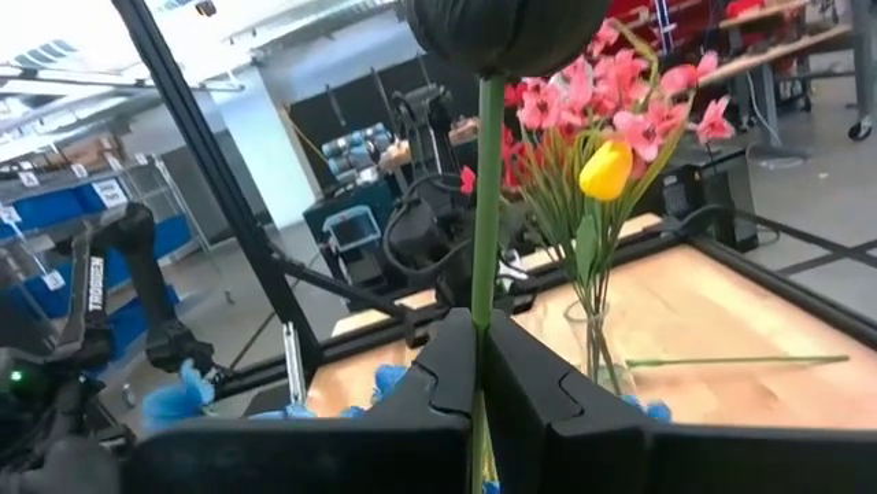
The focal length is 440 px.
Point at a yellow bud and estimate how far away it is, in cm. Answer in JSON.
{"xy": [604, 176], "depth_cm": 32.6}
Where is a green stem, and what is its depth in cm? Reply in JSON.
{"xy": [491, 95], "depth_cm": 8.8}
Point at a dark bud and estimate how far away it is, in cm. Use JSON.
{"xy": [518, 39], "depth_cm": 8.0}
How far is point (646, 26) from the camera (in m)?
3.884
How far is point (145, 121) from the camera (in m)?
4.214
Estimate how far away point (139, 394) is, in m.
3.256
